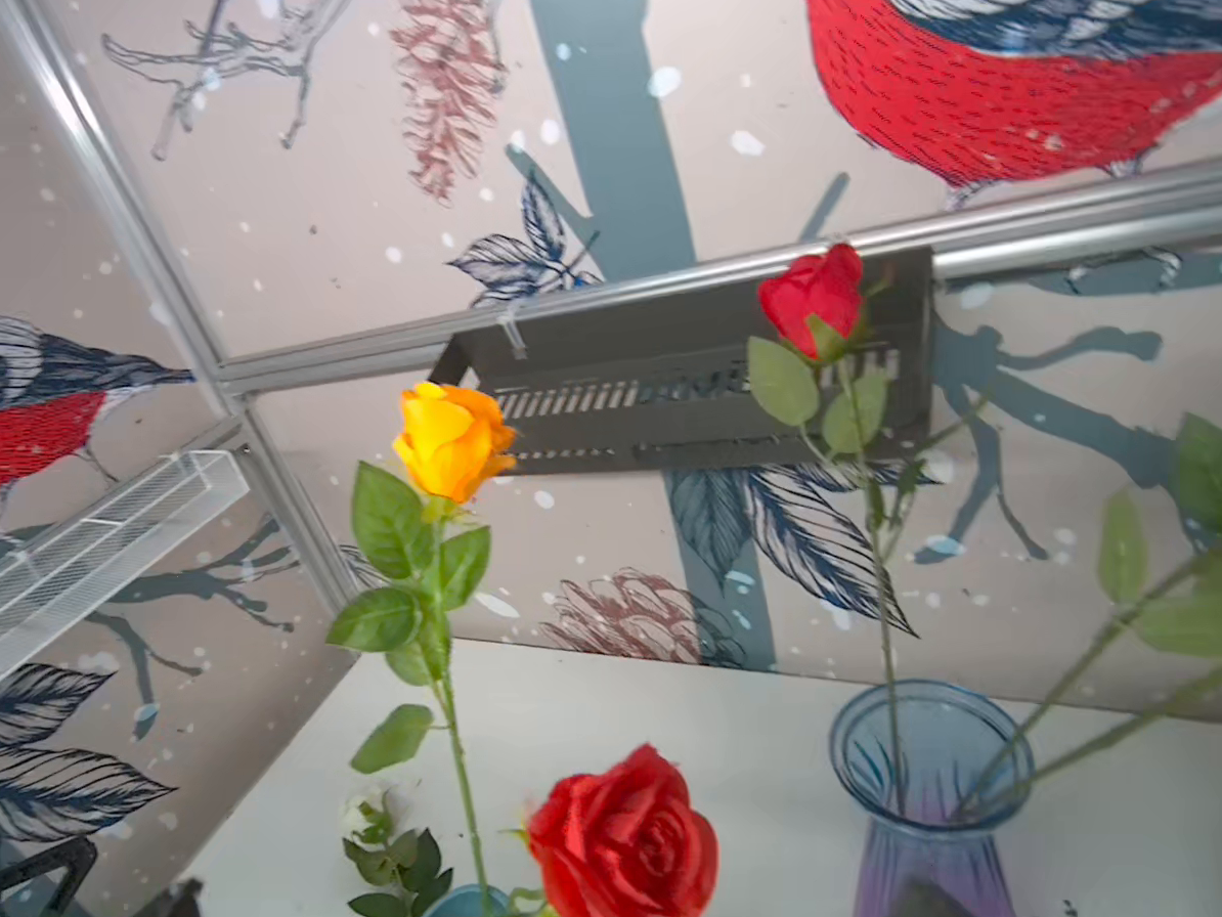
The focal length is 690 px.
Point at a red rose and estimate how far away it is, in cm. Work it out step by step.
Position in the image: (625, 848)
Edge pixels: (548, 903), (714, 839)
Size in the image = √((714 − 548)² + (903 − 839)²) = 178 px
Real size ≈ 6.8 cm
Depth = focal length × real size ÷ size in the image = 690 × 6.8 ÷ 178 = 26.4 cm
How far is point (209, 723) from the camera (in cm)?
90.0
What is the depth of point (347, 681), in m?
0.987
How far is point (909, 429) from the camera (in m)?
0.424
